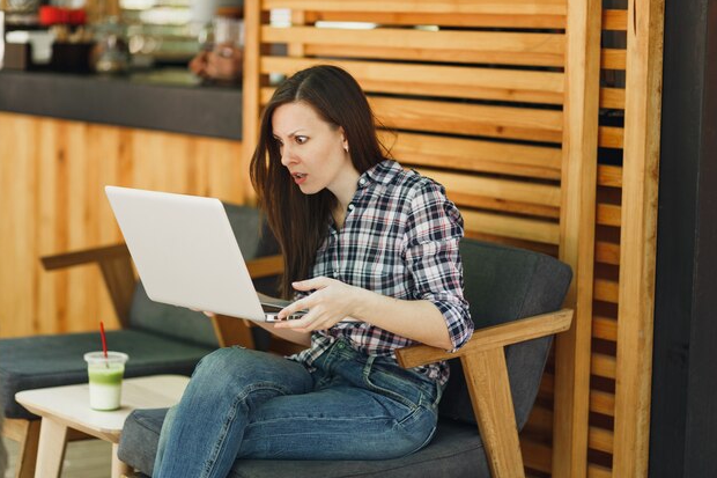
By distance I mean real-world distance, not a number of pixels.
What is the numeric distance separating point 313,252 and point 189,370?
44.3 inches

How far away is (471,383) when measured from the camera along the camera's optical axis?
11.8 ft

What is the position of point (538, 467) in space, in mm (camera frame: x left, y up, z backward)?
(-442, -560, -4251)

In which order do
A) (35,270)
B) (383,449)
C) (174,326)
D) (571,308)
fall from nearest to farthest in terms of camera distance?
(383,449) < (571,308) < (174,326) < (35,270)

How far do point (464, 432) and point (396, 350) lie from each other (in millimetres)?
457

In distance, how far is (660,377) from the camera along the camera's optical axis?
153 inches

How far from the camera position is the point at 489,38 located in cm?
425

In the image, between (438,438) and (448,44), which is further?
(448,44)

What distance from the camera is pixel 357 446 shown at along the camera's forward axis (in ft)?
11.1

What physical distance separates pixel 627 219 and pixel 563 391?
49 centimetres

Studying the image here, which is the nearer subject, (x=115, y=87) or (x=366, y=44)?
(x=366, y=44)

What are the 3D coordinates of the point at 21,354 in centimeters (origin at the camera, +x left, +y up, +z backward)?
(92, -32, -471)

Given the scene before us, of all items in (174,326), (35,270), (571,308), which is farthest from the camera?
(35,270)

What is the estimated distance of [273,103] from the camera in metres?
3.58

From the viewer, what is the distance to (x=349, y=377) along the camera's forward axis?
357cm

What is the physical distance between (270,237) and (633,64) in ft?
4.75

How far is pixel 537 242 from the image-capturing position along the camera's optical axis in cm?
423

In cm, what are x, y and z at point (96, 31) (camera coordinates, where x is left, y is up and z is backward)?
(107, 85, -707)

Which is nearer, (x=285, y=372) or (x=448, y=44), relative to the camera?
(x=285, y=372)

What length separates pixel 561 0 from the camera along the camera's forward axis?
401 centimetres

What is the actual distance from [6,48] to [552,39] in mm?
3324

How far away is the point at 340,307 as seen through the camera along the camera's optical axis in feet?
10.6

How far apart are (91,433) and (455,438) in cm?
80
